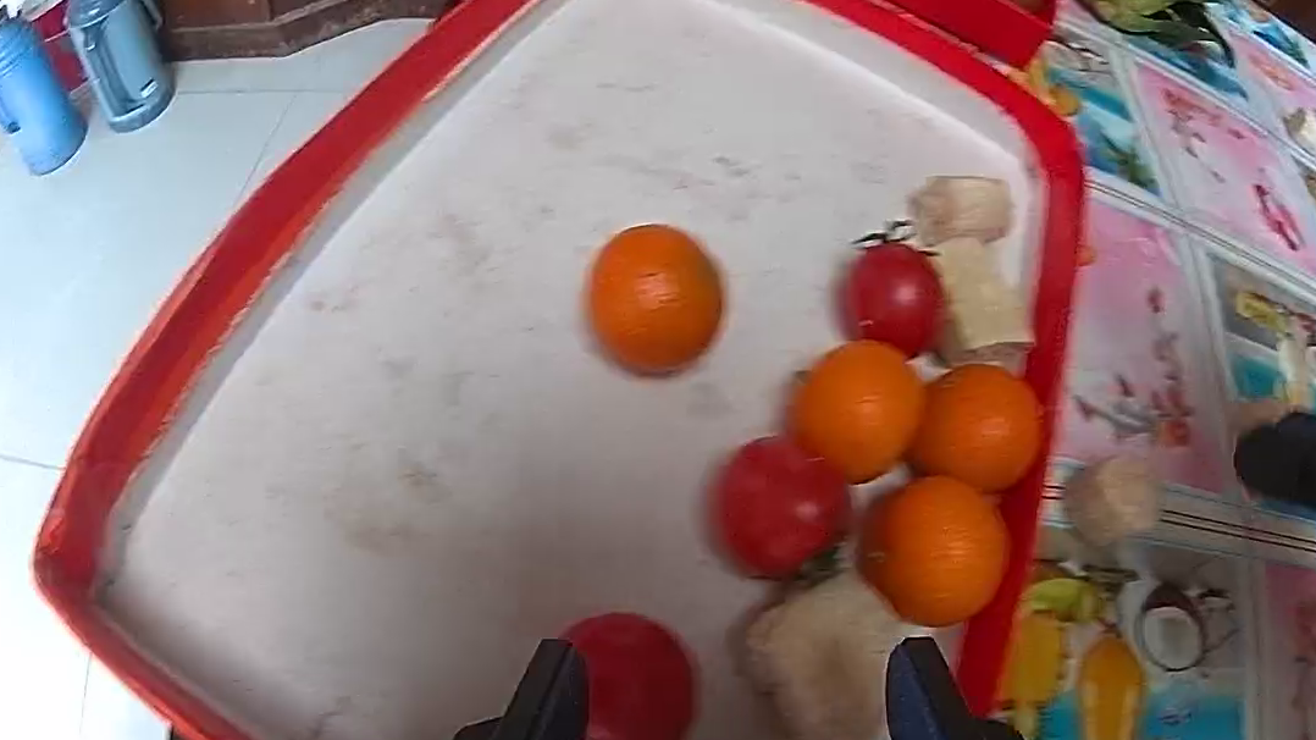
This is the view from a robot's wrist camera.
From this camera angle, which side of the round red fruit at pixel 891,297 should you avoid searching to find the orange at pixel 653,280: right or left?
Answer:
right
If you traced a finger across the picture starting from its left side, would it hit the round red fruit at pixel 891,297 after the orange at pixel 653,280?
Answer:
yes
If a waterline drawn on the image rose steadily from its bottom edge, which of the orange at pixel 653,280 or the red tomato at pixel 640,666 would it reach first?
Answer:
the red tomato
